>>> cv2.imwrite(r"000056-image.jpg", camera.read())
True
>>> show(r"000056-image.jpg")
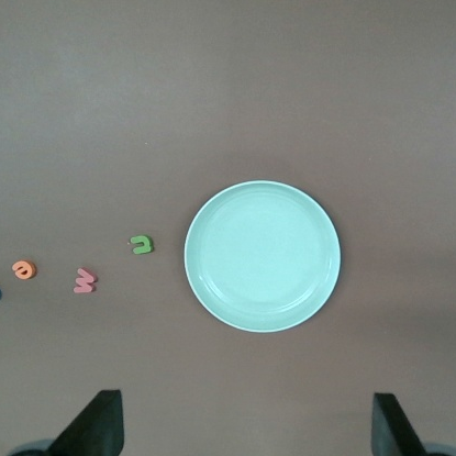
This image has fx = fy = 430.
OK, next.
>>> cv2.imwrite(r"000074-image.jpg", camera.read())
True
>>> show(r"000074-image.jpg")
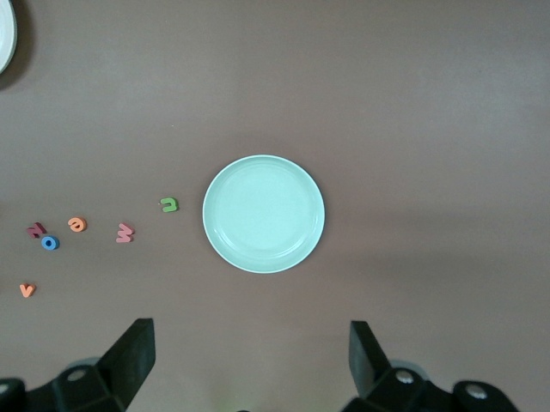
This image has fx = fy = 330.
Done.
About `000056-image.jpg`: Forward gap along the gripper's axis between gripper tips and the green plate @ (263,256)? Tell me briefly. Something like 0.399 meters.
